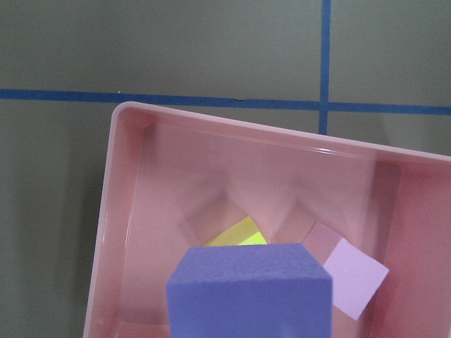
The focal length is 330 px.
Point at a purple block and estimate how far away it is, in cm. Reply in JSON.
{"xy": [248, 291], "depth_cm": 11.6}
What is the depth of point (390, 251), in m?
0.39
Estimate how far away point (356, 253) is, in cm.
32.4
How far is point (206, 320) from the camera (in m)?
0.12
